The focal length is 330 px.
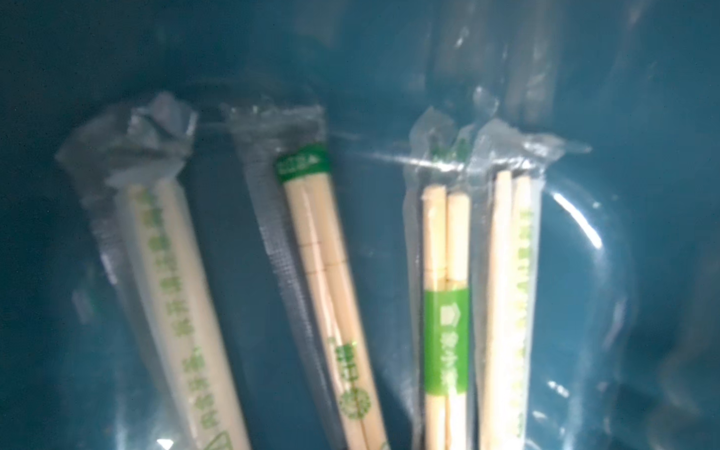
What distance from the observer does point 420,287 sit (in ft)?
0.297

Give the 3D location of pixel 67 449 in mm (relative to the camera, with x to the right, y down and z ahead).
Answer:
(-69, 50, 76)

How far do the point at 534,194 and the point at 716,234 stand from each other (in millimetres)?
37

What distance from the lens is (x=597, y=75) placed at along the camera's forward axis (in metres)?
0.071

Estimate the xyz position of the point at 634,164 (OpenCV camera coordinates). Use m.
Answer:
(0.064, -0.013, 0.077)

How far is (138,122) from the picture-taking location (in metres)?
0.079

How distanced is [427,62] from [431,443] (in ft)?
0.309

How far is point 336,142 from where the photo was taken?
8.8 cm

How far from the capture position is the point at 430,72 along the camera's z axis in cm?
8.1

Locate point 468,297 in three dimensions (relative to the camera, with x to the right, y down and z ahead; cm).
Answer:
(3.0, 1.9, 8.9)

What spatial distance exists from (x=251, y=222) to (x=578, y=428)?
11.0 cm

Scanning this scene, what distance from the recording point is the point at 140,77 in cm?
7.7

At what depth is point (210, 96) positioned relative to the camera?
81 mm

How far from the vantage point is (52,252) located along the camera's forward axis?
0.077 m

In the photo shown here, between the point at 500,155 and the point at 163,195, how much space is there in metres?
0.082

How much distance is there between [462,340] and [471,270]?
0.018 meters

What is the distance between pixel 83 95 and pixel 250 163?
3.2 cm

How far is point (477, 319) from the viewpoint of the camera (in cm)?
9.3

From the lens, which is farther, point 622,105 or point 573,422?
point 573,422
